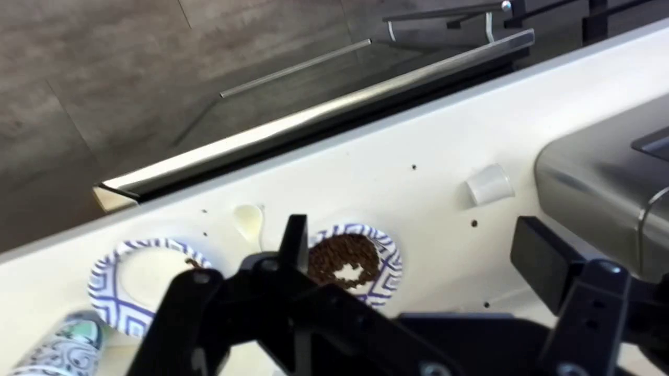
Relative to the camera, the spot at pixel (319,115) sits at a depth of 0.5 m.
Measured from the camera, the closer of the spot at pixel (492,231) and the spot at pixel (185,74) is the spot at pixel (492,231).
The estimated distance from the spot at pixel (228,89) to the spot at pixel (319,115) is 0.9 m.
Between the spot at pixel (105,110) and the spot at pixel (528,112), the one that lies farther from the camera is the spot at pixel (105,110).
Measured from the camera, the spot at pixel (228,89) is 1.3 m away.
The spot at pixel (140,93) has a depth from the camera of 1.2 m.
The Euclidean distance from the spot at pixel (140,93) to the spot at pixel (492,231) measures 1.2 m.
